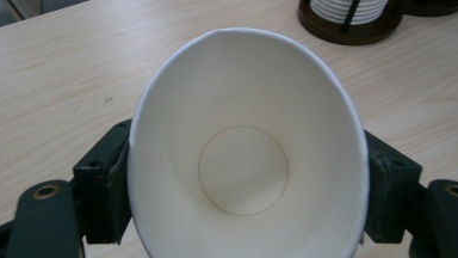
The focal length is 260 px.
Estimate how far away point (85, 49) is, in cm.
30.5
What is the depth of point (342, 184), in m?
0.080
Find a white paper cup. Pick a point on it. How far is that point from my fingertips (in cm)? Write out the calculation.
Where the fingertips would meet: pixel (234, 132), depth ≈ 11.4 cm
White paper cup: pixel (246, 164), depth ≈ 13.4 cm
Ahead = object depth - fingertip depth = 13.4 - 11.4 = 2.0 cm
Right of the fingertips ≈ 0.8 cm
Down from the fingertips ≈ 1.8 cm
Straight-line distance = √(ahead² + right² + down²) = √(2.0² + 0.8² + 1.8²) = 2.8 cm
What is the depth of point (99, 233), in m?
0.070
